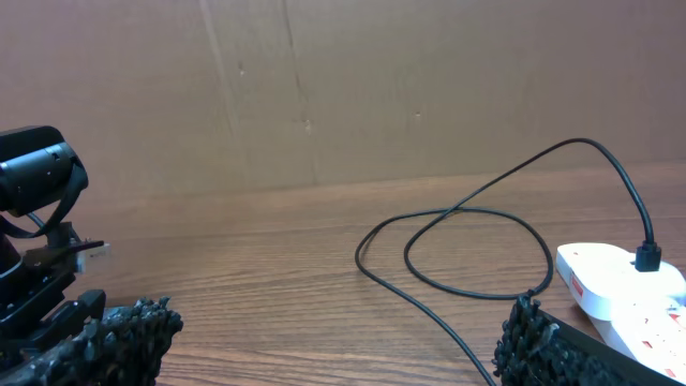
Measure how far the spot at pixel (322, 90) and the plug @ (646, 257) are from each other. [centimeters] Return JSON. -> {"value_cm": 47.3}
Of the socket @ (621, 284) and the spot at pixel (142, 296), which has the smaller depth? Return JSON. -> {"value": "socket @ (621, 284)"}
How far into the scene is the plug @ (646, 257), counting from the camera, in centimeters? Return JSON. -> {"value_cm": 26.9}
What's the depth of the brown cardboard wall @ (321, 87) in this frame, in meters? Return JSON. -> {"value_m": 0.586}
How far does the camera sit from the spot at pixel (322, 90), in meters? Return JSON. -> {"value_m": 0.588}
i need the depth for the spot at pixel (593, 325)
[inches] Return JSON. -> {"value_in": 11.4}
